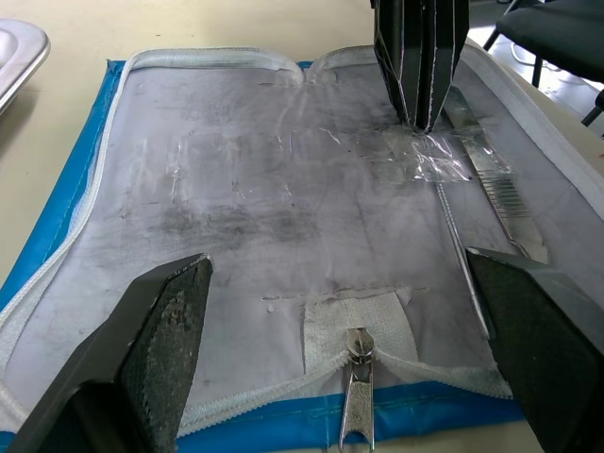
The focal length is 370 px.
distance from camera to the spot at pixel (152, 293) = 7.0 cm
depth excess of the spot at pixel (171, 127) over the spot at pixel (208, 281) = 5.2 cm
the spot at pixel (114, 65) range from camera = 18.5 cm
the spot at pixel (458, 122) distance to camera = 14.5 cm
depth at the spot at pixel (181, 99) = 16.1 cm
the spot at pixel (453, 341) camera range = 9.2 cm
